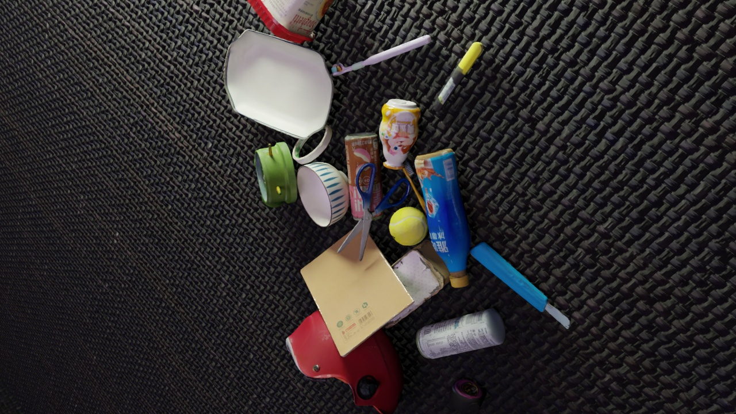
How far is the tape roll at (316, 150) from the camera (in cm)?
94.7
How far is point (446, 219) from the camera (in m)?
0.803
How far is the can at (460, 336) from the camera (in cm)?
88.4
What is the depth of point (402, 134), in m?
0.820
